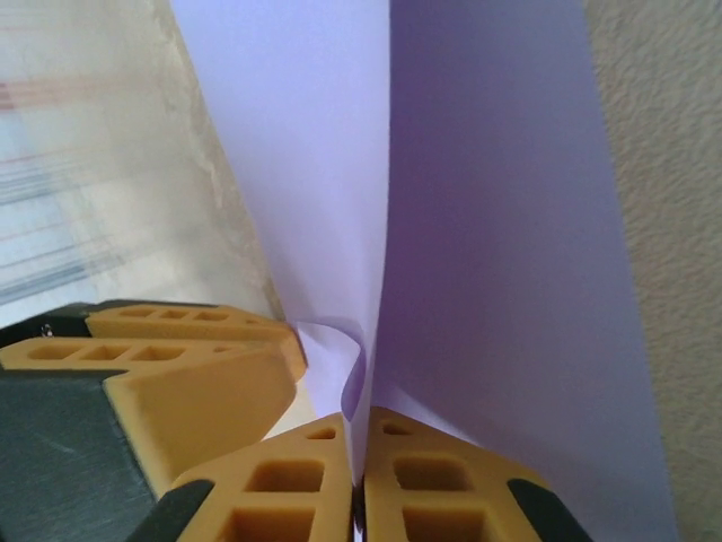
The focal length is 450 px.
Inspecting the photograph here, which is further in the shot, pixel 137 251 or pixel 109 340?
pixel 137 251

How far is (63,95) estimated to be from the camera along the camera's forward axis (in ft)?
0.884

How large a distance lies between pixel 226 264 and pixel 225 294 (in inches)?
0.66

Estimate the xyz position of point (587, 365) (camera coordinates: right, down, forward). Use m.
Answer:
(0.033, 0.014, 0.063)

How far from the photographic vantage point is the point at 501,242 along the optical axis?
66 mm

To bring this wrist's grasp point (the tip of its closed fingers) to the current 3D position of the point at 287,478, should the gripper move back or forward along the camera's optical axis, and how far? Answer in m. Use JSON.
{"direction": "back", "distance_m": 0.021}

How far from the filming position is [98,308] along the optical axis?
0.463 ft

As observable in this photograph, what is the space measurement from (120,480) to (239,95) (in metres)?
0.089

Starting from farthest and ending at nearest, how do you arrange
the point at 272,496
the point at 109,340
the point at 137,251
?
the point at 137,251 → the point at 109,340 → the point at 272,496

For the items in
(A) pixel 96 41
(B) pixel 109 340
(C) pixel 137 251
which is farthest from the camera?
(C) pixel 137 251

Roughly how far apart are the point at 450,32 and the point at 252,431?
9.0cm

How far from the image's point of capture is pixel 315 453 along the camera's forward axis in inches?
2.83

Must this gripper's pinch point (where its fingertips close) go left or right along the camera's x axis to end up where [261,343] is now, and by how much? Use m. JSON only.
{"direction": "left", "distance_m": 0.025}

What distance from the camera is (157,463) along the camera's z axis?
8.6 cm

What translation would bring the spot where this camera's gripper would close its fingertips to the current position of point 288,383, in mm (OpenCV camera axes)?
(-18, -5, 18)

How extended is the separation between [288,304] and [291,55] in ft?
0.225

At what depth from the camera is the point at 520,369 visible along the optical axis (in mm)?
72

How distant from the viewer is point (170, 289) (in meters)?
0.239

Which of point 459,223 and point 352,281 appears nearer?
point 459,223

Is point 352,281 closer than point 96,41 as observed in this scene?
Yes

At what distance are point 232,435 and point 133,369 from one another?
0.084 ft

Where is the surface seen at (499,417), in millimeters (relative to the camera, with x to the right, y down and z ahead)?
(25, 27, 80)

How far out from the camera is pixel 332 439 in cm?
7.6

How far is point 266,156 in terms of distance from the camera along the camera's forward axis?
0.358ft

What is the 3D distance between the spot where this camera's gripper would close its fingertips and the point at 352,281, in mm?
31

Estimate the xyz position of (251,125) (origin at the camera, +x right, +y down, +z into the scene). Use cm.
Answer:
(-2.7, -3.5, 11.0)

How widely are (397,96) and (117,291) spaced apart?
401 millimetres
